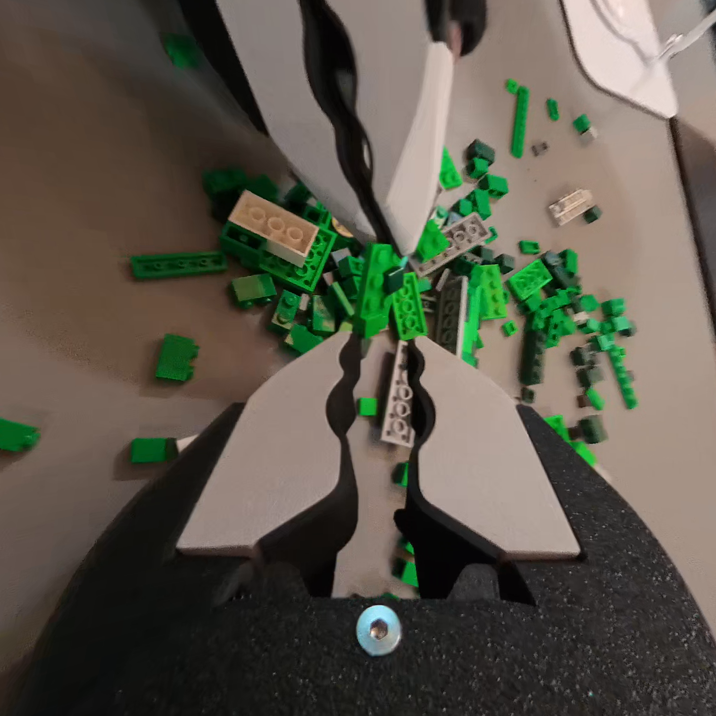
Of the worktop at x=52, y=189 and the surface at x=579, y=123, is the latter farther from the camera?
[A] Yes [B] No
[A]
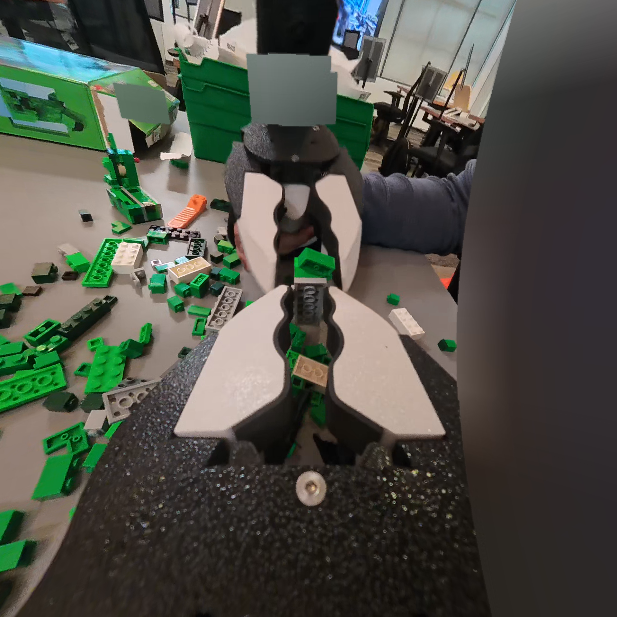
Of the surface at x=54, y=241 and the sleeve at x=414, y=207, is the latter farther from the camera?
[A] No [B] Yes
[B]
